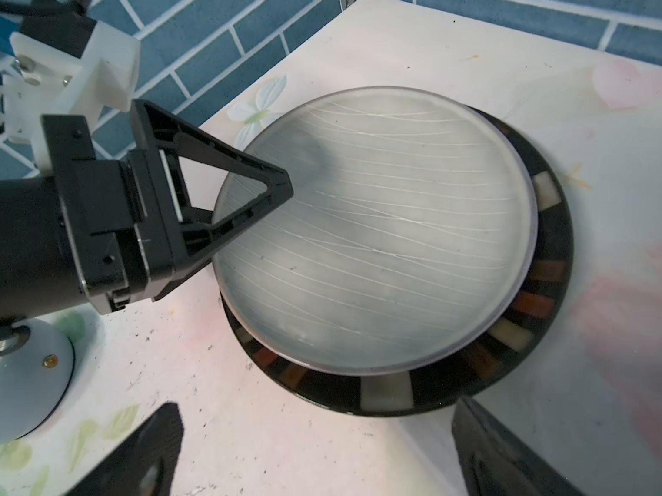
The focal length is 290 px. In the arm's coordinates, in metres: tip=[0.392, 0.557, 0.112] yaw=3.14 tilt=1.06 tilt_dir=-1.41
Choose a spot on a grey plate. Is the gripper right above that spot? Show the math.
Grey plate: at (379, 270)
Where the gripper would land: (356, 430)
Gap right in the image ≈ 0.026 m
Gap up in the image ≈ 0.081 m
Image right, in the arm's axes = (cos(yaw), sin(yaw)) = (cos(3.14), sin(3.14)) = (-1.000, 0.002)
Image up, in the arm's axes = (-sin(yaw), cos(yaw)) = (-0.002, -1.000)
Move = gap right × image right + gap up × image up = 0.026 × (-1.000, 0.002) + 0.081 × (-0.002, -1.000) = (-0.026, -0.081) m
Target = tip + move = (0.392, 0.557) + (-0.026, -0.081) = (0.366, 0.476) m
Length of the move = √((-0.026)² + (-0.081)²) = 0.085 m
Lined up (within 0.02 m)? 0.085 ≥ 0.02, so no
